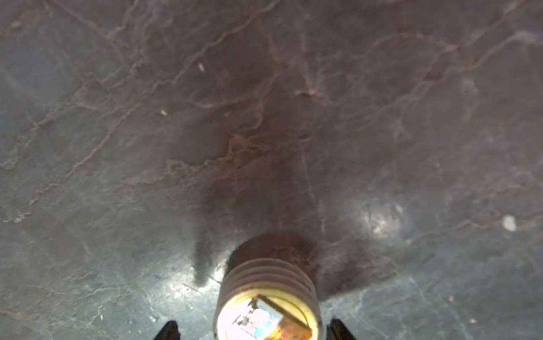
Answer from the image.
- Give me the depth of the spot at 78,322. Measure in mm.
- 109 mm
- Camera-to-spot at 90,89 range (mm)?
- 83 mm
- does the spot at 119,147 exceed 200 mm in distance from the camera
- No
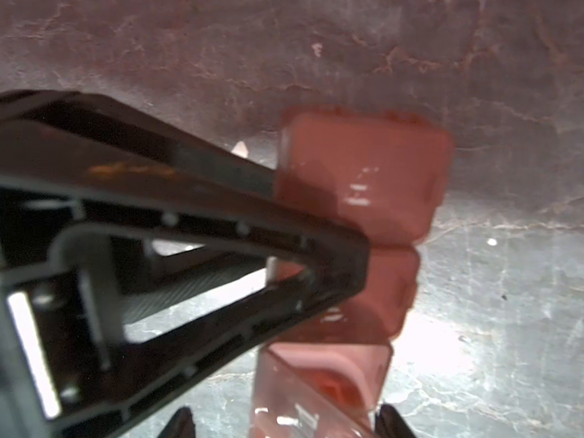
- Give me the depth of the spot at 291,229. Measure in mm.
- 80 mm
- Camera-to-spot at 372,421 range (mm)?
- 103 mm
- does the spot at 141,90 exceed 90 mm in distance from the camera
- Yes
